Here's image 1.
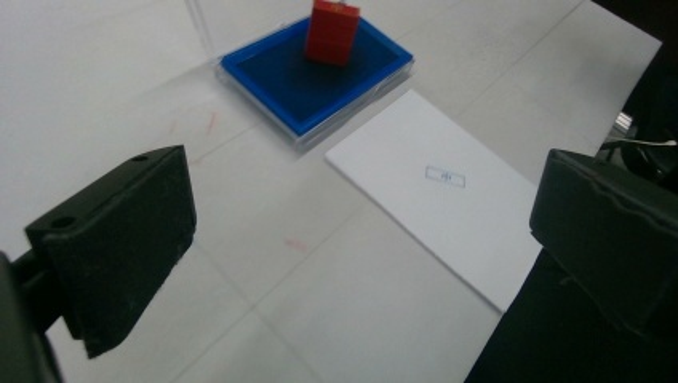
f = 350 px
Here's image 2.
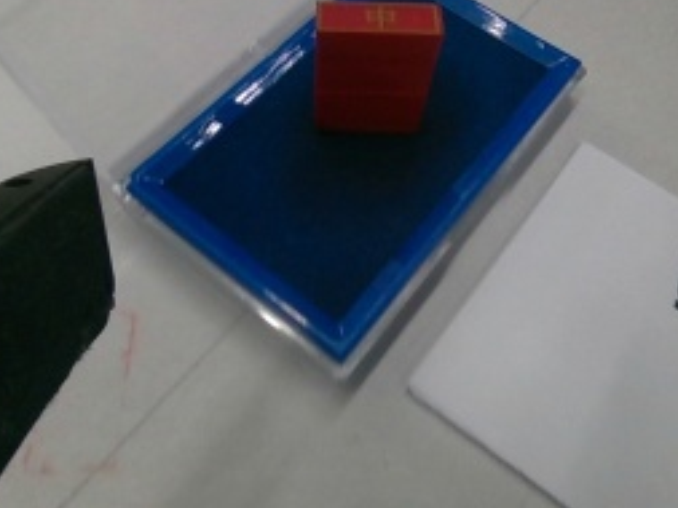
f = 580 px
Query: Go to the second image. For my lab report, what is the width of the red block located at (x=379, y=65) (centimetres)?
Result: 3.3 cm
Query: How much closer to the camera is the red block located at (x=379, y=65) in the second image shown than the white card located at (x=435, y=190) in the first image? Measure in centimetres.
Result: 8.4 cm
